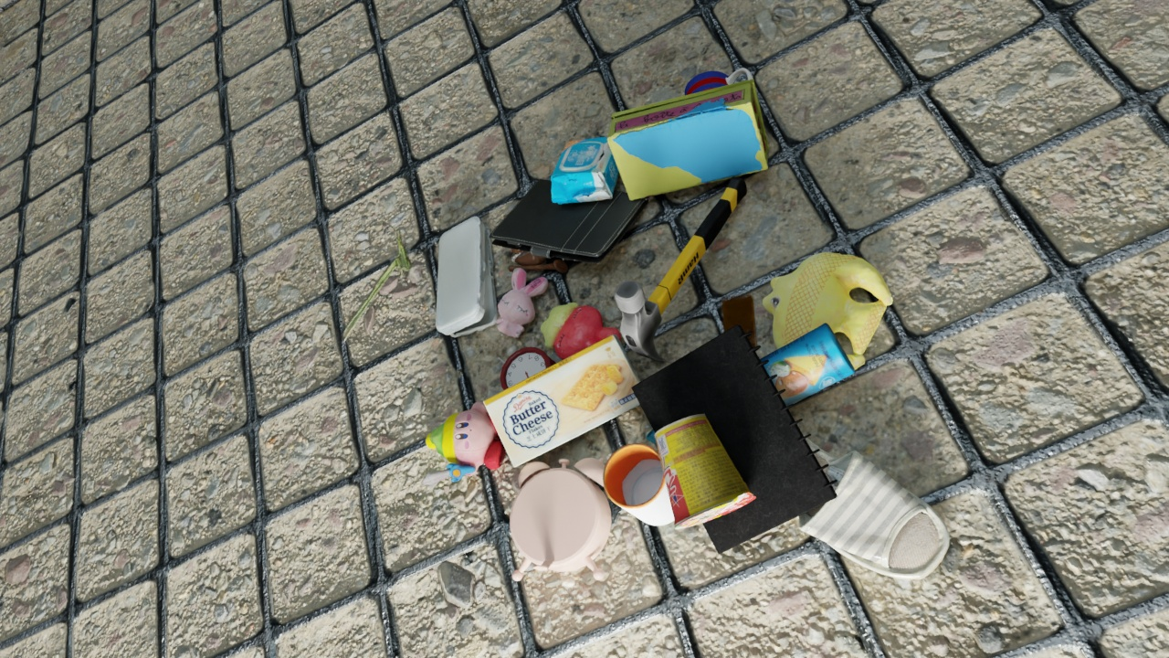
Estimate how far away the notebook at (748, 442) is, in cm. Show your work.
Edge pixels: (684, 355), (780, 524)
Actual size ≈ 23.7 cm
Size in pixels = √((780 - 684)² + (524 - 355)²) = 194 px
Focal length ≈ 840 px
Distance from the camera = focal length × actual size / size in pixels = 840 × 23.7 / 194 = 102.6 cm
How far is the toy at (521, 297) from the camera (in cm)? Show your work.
Edge pixels: (525, 270), (499, 331)
Actual size ≈ 10.4 cm
Size in pixels = √((525 - 499)² + (331 - 270)²) = 66 px
Distance from the camera = focal length × actual size / size in pixels = 840 × 10.4 / 66 = 132.4 cm
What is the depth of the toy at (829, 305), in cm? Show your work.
Edge pixels: (770, 284), (884, 314)
Actual size ≈ 15.5 cm
Size in pixels = √((884 - 770)² + (314 - 284)²) = 118 px
Distance from the camera = focal length × actual size / size in pixels = 840 × 15.5 / 118 = 110.3 cm
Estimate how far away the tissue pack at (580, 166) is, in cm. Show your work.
Edge pixels: (550, 176), (618, 175)
Actual size ≈ 10.7 cm
Size in pixels = √((618 - 550)² + (176 - 175)²) = 68 px
Distance from the camera = focal length × actual size / size in pixels = 840 × 10.7 / 68 = 132.2 cm
